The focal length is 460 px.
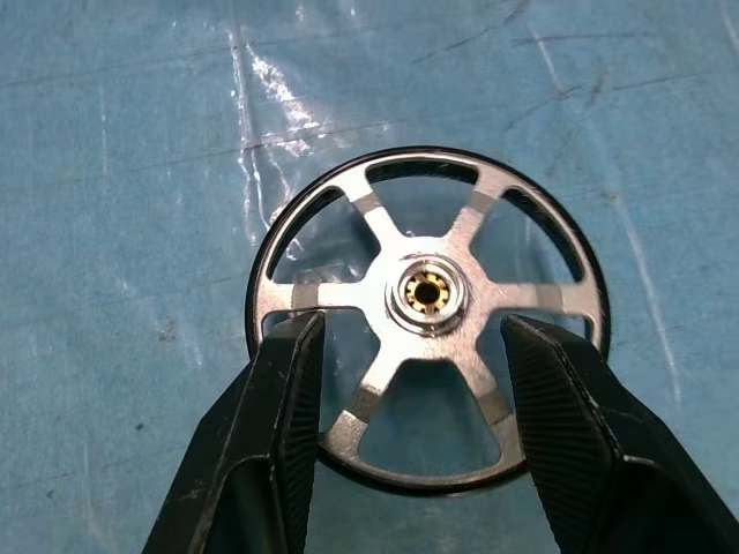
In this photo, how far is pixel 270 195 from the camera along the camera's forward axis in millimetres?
141

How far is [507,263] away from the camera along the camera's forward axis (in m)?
0.136

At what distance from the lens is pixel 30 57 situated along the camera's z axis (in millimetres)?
152

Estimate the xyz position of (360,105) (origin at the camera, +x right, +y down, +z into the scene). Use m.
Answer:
(0.000, -0.058, 0.151)

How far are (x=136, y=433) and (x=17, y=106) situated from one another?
0.114 m

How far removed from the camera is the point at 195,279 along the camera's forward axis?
0.135 metres

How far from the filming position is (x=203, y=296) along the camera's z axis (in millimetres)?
134

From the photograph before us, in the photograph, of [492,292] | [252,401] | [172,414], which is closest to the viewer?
[252,401]

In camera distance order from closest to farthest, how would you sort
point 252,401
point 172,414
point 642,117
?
point 252,401 → point 172,414 → point 642,117

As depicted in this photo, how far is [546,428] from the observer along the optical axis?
0.259ft

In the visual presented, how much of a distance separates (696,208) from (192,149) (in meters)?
0.164

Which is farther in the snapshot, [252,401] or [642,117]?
[642,117]

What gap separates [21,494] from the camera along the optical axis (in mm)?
119

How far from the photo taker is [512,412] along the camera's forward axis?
0.100 metres

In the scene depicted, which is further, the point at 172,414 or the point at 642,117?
the point at 642,117

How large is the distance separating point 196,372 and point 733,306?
16.2 centimetres

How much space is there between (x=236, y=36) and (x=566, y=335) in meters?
0.144

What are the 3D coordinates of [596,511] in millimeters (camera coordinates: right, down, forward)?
(34, 33, 65)

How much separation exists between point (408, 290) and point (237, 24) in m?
0.119

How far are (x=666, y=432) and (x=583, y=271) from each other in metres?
0.054

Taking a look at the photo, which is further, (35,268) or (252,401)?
(35,268)

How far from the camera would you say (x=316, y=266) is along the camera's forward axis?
0.440 ft

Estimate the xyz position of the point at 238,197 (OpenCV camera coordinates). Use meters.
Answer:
(-0.038, -0.025, 0.142)
